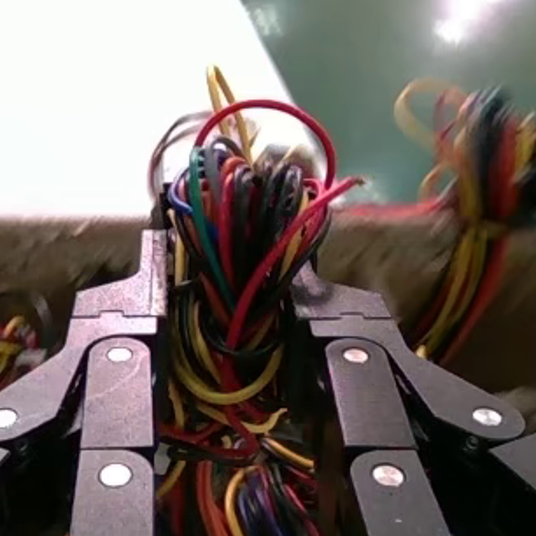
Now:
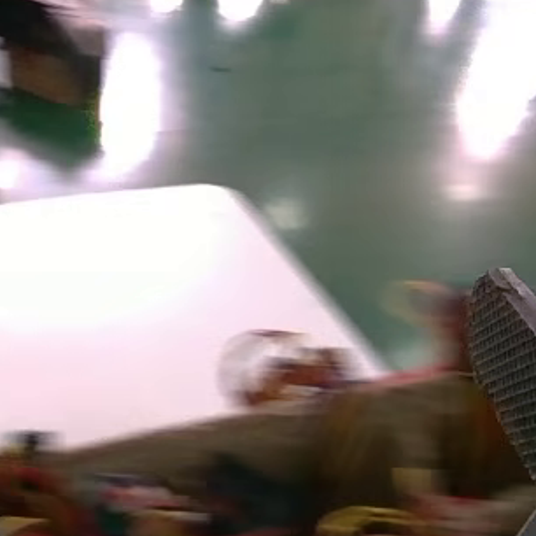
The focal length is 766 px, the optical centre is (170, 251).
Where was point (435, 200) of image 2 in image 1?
[429, 30]
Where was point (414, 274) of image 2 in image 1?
[384, 103]
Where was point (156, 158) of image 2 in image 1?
out of view
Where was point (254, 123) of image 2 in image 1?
out of view
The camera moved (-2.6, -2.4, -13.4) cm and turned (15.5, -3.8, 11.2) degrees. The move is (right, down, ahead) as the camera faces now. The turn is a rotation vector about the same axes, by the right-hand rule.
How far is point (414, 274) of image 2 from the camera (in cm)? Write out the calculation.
Match in image 1: (384, 103)
Lens distortion: small
Without the rotation = (384, 103) rotated by (-15.5, 3.8, -11.2) degrees = (421, 267)
Shift in x = 421 - 414 = 7 px, too small to triangulate
Depth ≈ 217.8 cm
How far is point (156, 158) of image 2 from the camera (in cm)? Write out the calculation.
Match in image 1: out of view, so can't triangulate
Depth ≈ 268.6 cm
